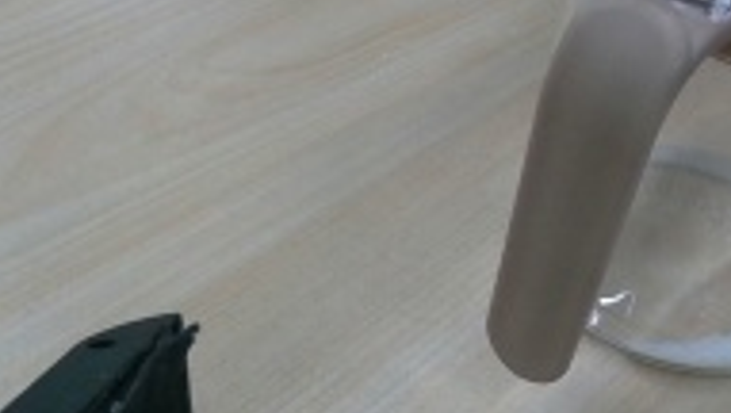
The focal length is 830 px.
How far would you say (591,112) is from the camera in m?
0.12

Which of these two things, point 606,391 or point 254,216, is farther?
point 254,216

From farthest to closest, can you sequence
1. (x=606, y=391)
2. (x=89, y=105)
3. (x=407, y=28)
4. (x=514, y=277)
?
(x=407, y=28)
(x=89, y=105)
(x=606, y=391)
(x=514, y=277)

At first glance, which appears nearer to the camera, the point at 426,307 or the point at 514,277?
the point at 514,277

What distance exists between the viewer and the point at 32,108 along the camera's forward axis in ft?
0.78

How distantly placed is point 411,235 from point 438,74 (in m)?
0.07

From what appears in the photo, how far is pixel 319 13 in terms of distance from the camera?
0.910 ft

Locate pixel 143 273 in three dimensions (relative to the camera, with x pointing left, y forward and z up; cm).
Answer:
(5.0, 19.3, -1.6)

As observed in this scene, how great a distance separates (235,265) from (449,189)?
59mm

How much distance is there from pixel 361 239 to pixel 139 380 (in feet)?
0.40

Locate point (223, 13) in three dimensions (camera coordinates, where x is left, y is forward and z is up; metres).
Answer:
(0.044, 0.275, 0.060)

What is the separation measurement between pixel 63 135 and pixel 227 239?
59 mm

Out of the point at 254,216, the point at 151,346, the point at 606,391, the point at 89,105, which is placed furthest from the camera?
the point at 89,105

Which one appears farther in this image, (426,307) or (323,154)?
(323,154)

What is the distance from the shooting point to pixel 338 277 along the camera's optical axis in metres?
0.19

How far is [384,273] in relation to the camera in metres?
0.20

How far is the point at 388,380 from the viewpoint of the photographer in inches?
6.81

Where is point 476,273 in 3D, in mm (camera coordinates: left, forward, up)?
(-27, 195, -16)

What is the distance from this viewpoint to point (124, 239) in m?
0.20

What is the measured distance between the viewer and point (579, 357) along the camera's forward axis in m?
0.18

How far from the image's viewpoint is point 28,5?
27.5cm

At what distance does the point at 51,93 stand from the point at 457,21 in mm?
125

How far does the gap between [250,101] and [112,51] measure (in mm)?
47
